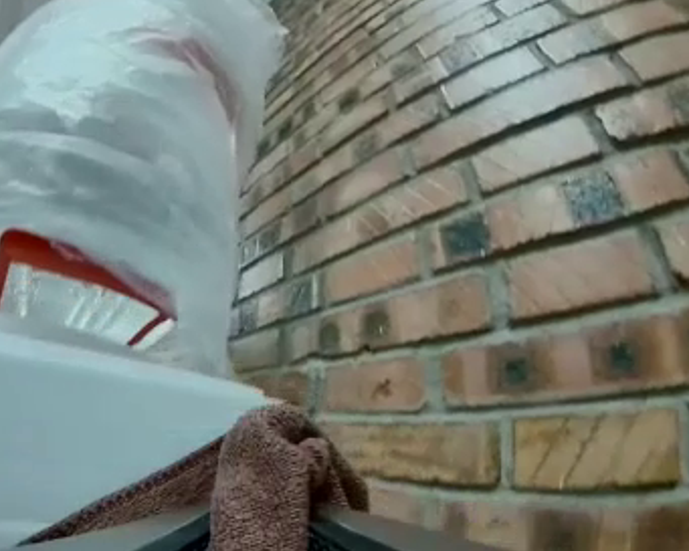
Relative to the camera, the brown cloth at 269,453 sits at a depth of 8 cm.
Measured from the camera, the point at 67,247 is 10 cm away.
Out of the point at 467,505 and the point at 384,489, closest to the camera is the point at 467,505.
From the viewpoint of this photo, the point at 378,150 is 39 cm away.
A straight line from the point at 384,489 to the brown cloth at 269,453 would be 21 cm long.
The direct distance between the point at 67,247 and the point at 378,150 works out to 36 cm.
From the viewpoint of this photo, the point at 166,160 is 15 cm away.
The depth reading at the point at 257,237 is 50 cm.
